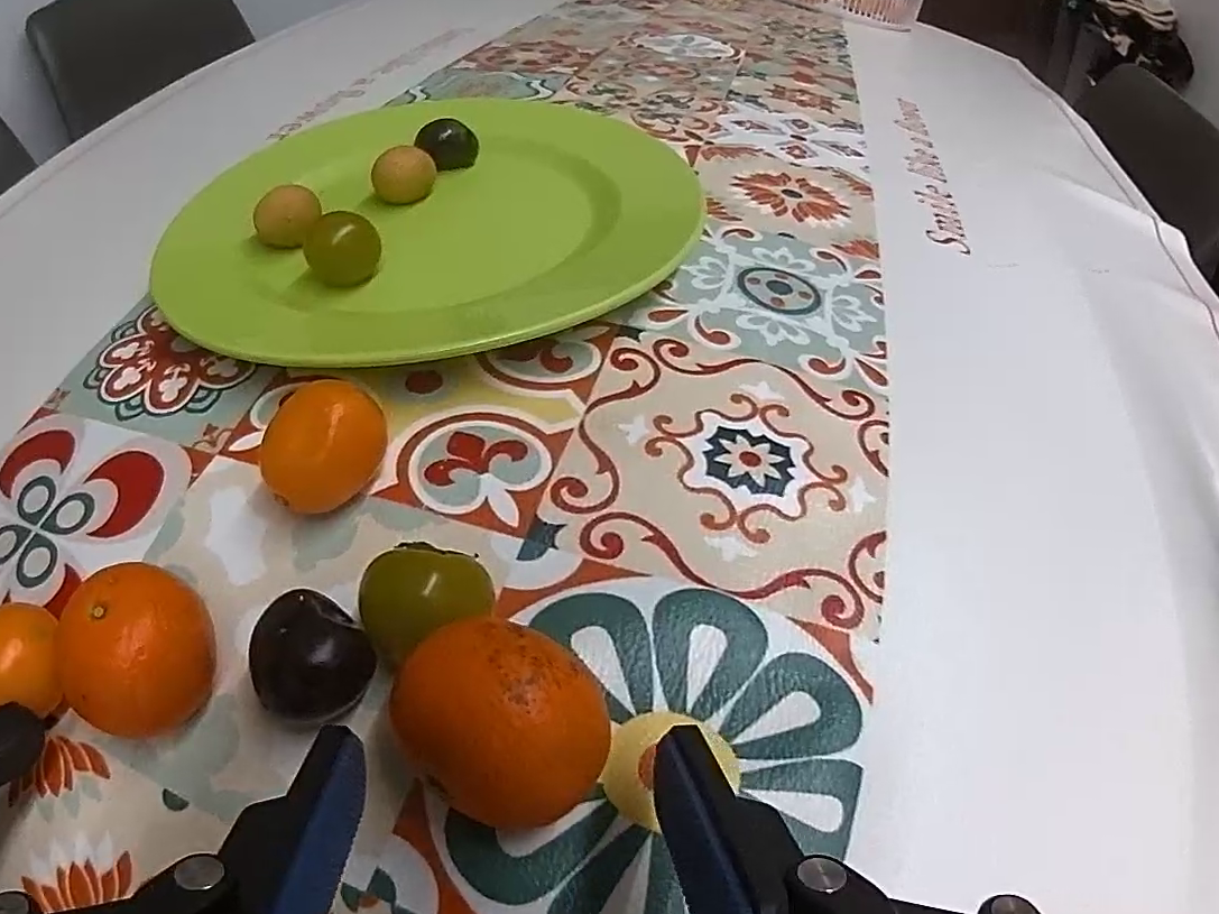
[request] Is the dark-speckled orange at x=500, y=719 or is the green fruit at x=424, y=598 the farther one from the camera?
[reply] green fruit
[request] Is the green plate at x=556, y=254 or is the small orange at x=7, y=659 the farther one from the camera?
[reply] green plate
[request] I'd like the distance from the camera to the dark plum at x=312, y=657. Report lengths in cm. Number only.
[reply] 13.3
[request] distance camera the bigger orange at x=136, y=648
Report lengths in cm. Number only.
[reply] 12.7
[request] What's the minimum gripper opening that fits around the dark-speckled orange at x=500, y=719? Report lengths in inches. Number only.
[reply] 1.6
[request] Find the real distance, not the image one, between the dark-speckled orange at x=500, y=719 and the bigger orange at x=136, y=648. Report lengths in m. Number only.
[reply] 0.078
